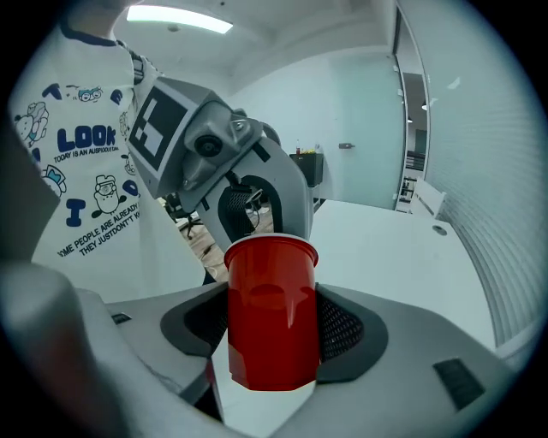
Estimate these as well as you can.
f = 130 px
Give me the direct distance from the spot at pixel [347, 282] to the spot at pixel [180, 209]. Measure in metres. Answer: 2.268
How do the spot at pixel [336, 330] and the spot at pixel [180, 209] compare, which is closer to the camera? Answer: spot at pixel [336, 330]
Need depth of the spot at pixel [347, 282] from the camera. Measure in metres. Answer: 0.243
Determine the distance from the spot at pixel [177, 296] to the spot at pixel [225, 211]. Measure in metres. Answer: 0.072
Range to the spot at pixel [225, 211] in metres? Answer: 0.104
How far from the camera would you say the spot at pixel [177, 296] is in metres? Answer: 0.064
